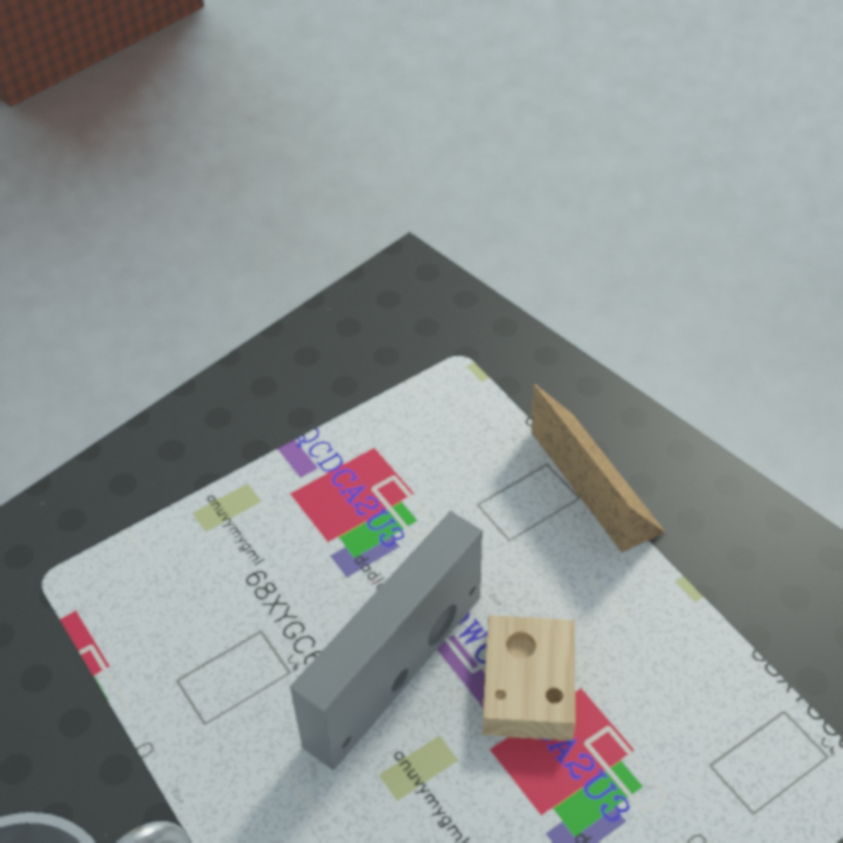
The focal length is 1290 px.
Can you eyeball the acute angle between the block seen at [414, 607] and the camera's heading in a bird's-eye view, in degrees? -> 39°
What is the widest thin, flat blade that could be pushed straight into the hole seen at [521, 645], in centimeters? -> 1.6cm
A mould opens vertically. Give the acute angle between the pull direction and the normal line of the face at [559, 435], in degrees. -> 90°
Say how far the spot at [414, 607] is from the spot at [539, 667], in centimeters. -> 8.2cm
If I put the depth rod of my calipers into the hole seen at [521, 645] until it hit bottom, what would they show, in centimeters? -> 0.7cm
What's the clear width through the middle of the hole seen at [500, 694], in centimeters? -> 0.6cm
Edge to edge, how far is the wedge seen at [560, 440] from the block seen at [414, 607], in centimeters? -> 8.7cm
